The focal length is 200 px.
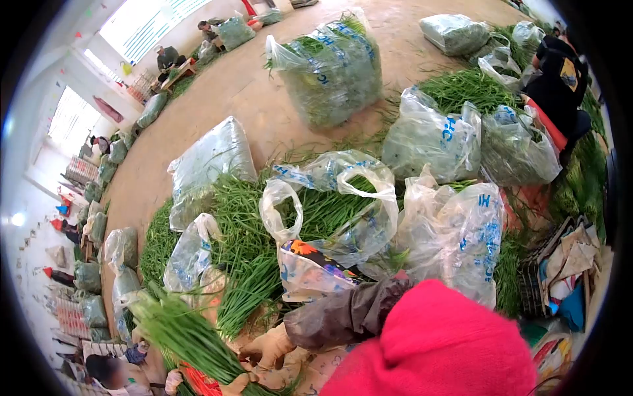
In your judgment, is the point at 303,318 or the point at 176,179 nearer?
the point at 303,318

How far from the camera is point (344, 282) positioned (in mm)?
454

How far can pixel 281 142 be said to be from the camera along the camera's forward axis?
4.323 feet

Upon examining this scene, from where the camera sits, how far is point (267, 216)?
2.431 ft

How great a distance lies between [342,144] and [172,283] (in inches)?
50.06

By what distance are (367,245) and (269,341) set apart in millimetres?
504

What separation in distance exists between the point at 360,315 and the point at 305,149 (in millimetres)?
1057

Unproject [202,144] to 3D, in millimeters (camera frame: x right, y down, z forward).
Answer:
(-681, -350, 1112)

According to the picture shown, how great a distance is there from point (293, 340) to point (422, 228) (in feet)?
1.802

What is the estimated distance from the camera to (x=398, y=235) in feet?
2.312

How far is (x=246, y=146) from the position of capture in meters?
1.156

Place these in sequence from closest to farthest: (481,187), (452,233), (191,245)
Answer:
(481,187) → (452,233) → (191,245)

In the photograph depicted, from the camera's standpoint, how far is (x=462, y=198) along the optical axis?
597mm

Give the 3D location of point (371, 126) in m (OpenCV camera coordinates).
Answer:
(0.372, -0.452, 1.151)

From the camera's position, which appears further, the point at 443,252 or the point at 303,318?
the point at 443,252

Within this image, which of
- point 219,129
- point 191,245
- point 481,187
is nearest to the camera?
point 481,187

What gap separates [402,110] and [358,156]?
0.307 meters

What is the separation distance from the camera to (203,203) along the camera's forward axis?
1029 mm

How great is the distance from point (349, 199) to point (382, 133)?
1.823 feet

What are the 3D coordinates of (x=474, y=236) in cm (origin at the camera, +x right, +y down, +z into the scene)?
(62.7, 13.9, 57.6)

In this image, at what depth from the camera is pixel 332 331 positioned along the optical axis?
303 millimetres

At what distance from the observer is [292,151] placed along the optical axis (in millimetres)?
1251

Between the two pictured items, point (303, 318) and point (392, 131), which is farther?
point (392, 131)
